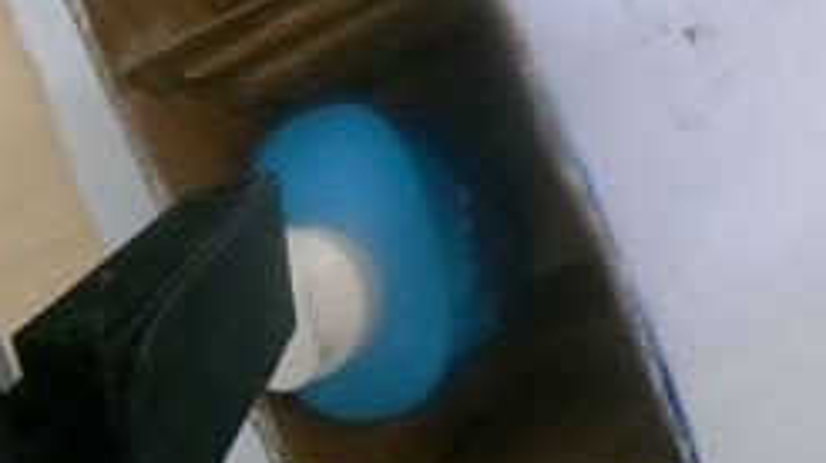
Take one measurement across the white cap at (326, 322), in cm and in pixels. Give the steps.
Physical size: about 3.2 cm
Edge pixels: (320, 378), (336, 232)
Size in the image = sqrt((336 - 320)^2 + (378 - 232)^2) = 147 px
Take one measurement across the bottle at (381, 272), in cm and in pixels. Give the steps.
Physical size: about 7.9 cm
Edge pixels: (371, 109), (390, 414)
Size in the image = sqrt((390 - 371)^2 + (414 - 109)^2) = 306 px
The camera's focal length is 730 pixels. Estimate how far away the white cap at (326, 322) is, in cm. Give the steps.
Depth = focal length * physical size / size in the image = 730 * 3.2 / 147 = 15.9 cm
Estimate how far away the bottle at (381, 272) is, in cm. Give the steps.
Depth = focal length * physical size / size in the image = 730 * 7.9 / 306 = 18.8 cm
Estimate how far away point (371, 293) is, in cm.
16.4
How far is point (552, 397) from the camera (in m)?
0.30
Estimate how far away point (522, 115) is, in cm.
34.1
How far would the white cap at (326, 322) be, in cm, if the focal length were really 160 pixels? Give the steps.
Depth = focal length * physical size / size in the image = 160 * 3.2 / 147 = 3.5 cm
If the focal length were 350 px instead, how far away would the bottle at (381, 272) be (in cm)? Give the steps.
Depth = focal length * physical size / size in the image = 350 * 7.9 / 306 = 9.0 cm
